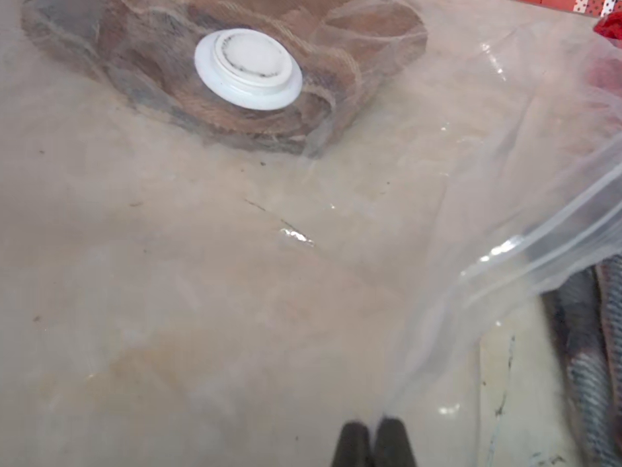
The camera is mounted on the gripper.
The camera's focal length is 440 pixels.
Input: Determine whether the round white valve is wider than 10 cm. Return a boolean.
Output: False
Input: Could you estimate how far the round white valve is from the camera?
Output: 24.4 cm
